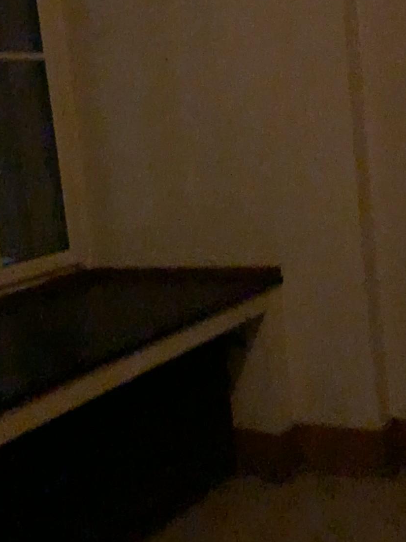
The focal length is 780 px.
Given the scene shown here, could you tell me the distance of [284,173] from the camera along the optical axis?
3.46m

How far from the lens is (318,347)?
3.56 meters

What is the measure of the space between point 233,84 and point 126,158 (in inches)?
26.9

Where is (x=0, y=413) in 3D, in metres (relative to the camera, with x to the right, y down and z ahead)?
(-0.59, 0.41, 2.31)

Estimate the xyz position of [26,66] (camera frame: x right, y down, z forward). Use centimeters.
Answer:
(-88, -102, 384)

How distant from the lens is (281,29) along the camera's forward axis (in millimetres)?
3313

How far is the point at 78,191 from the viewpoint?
390cm

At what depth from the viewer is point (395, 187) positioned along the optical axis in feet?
11.1

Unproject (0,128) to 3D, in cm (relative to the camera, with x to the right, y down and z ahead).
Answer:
(-106, -74, 405)

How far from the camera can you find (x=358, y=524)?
10.3 ft

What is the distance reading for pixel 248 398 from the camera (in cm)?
362

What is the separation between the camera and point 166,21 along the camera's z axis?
11.7ft

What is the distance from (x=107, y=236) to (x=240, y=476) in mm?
1325

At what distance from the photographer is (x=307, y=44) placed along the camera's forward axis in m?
3.27
